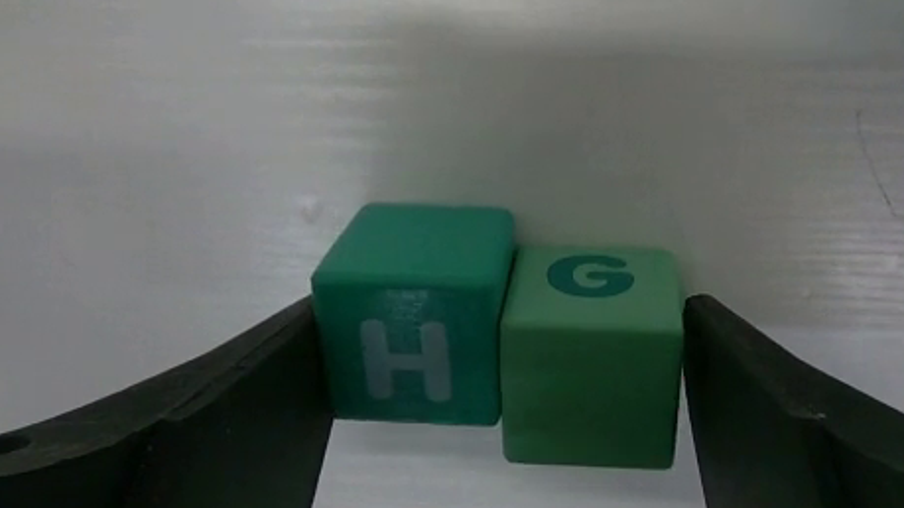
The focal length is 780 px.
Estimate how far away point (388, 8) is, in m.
0.135
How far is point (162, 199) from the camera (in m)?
0.153
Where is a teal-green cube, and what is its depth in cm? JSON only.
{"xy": [412, 278], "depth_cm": 12.3}
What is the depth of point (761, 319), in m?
0.153
